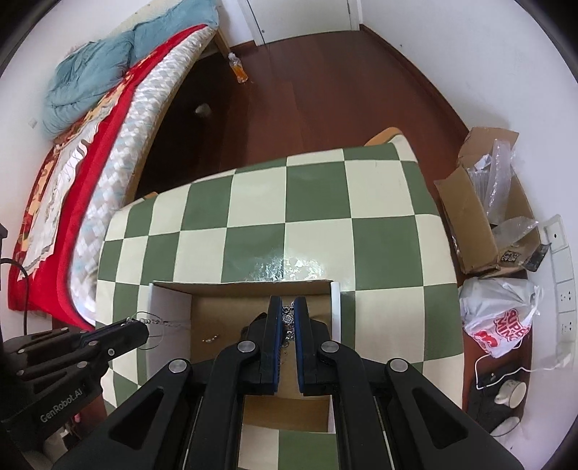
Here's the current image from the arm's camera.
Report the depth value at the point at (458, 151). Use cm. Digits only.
67.7

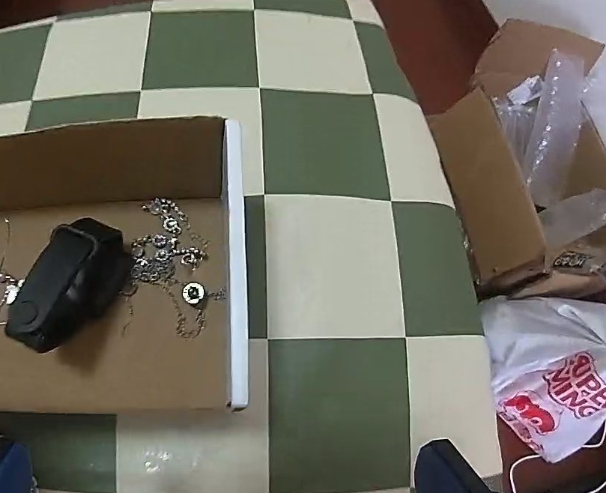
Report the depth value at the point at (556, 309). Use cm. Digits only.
59.7

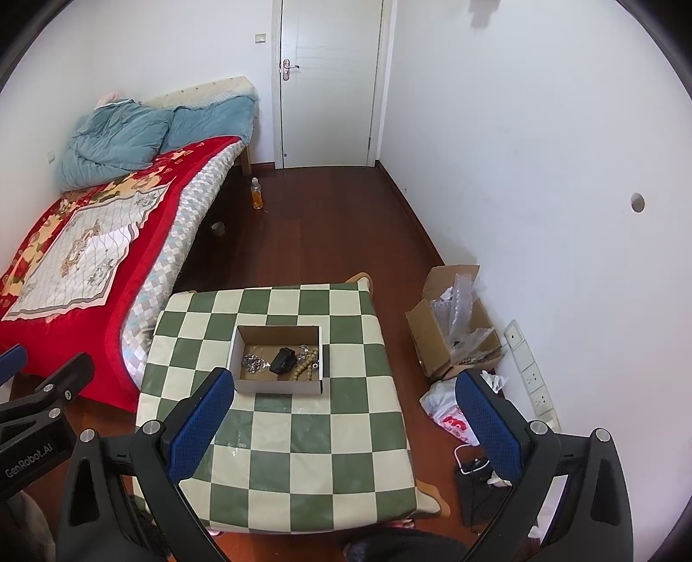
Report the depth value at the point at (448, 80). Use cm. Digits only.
93.4

